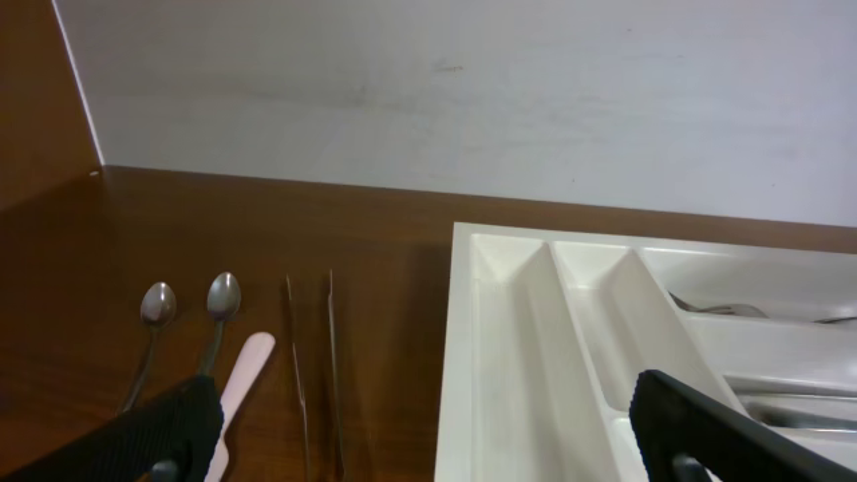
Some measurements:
[request] If a perception system reported the white plastic spoon at <257, 348>'s side relative to the gripper in the camera view with left and right swapped by a bug, which side would it report, left or right?
[reply] right
[request] Is less or more of the metal spoon at <158, 300> found on the photo's right half than on its left half?
[reply] less
